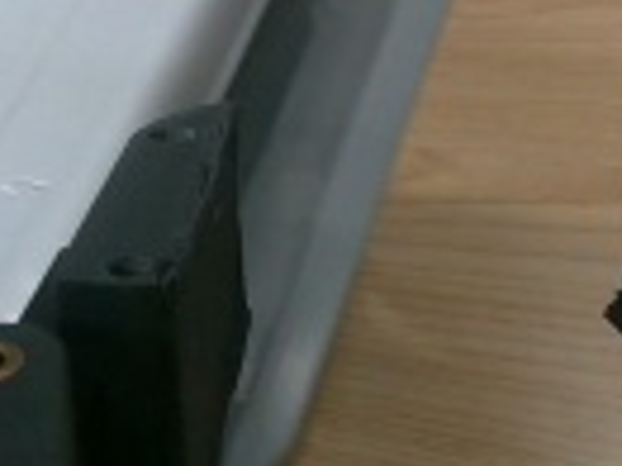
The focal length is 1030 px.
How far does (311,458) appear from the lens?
217 millimetres

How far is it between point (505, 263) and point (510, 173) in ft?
0.078

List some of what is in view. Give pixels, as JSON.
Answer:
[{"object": "grey side latch", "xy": [372, 92]}]

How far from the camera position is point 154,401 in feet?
0.249

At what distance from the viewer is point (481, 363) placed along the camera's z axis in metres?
0.217

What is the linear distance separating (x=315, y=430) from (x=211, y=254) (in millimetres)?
139

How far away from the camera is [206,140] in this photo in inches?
3.77

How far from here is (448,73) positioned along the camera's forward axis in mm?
258

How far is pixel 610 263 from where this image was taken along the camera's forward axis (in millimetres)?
222

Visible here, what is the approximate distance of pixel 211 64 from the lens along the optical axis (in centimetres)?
13.6

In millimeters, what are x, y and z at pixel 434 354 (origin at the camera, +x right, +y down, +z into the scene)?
(26, 25, 221)

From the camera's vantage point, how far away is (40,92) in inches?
5.19

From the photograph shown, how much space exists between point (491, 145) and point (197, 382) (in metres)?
0.174

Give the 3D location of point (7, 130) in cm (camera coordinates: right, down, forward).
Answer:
(-3.8, -1.3, 12.9)

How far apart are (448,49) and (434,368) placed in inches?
3.44
